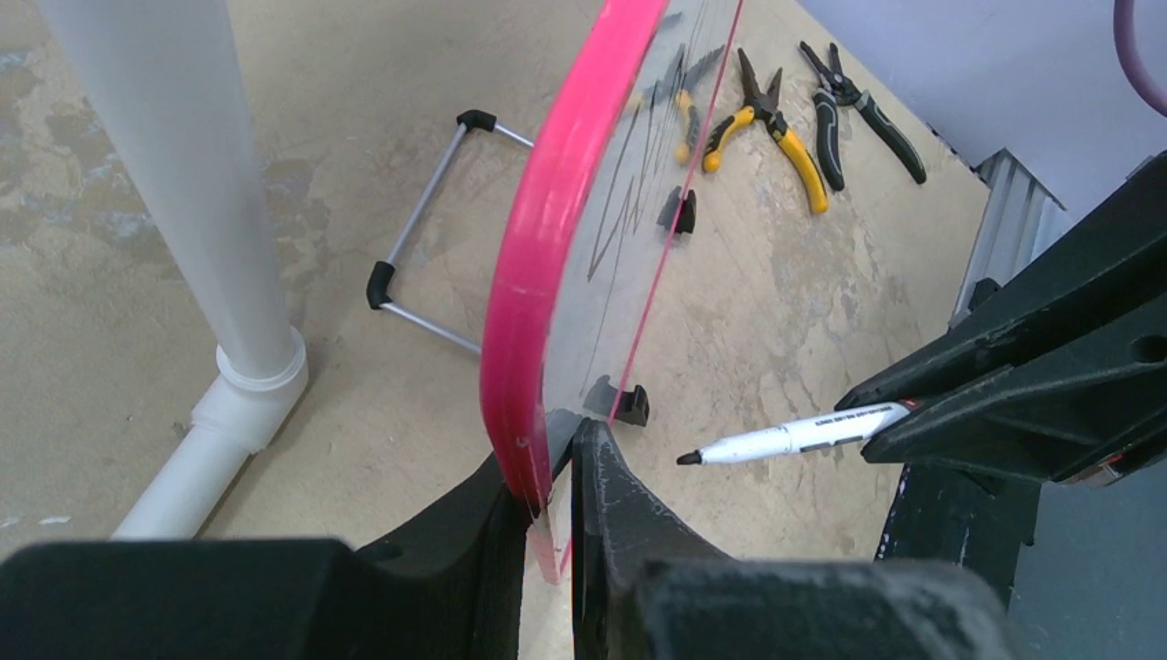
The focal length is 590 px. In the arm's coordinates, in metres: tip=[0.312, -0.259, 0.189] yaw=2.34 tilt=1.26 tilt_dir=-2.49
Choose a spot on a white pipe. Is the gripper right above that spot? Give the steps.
White pipe: pixel (147, 48)
Where the gripper would land: (453, 508)
Error right in the image ≈ -0.090 m
Error up in the image ≈ 0.049 m
Image right, in the arm's axes = (cos(yaw), sin(yaw)) = (cos(2.34), sin(2.34)) = (-0.696, 0.718)
Image up, in the arm's axes = (-sin(yaw), cos(yaw)) = (-0.718, -0.696)
Move = error right × image right + error up × image up = -0.090 × (-0.696, 0.718) + 0.049 × (-0.718, -0.696) = (0.027, -0.099) m
New position = tip + move = (0.312, -0.259) + (0.027, -0.099) = (0.339, -0.358) m
Distance to move = √(0.027² + (-0.099)²) = 0.103 m
Lined up (within 0.02 m)? 0.103 ≥ 0.02, so no
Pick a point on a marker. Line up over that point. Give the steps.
Marker: pixel (820, 432)
Where the gripper would land: (453, 508)
Error right in the image ≈ 0.083 m
Error up in the image ≈ 0.007 m
Image right, in the arm's axes = (cos(yaw), sin(yaw)) = (cos(2.34), sin(2.34)) = (-0.696, 0.718)
Image up, in the arm's axes = (-sin(yaw), cos(yaw)) = (-0.718, -0.696)
Move = error right × image right + error up × image up = 0.083 × (-0.696, 0.718) + 0.007 × (-0.718, -0.696) = (-0.063, 0.055) m
New position = tip + move = (0.312, -0.259) + (-0.063, 0.055) = (0.249, -0.204) m
Distance to move = √((-0.063)² + 0.055²) = 0.084 m
Lined up to begin with (within 0.02 m)? 0.084 ≥ 0.02, so no
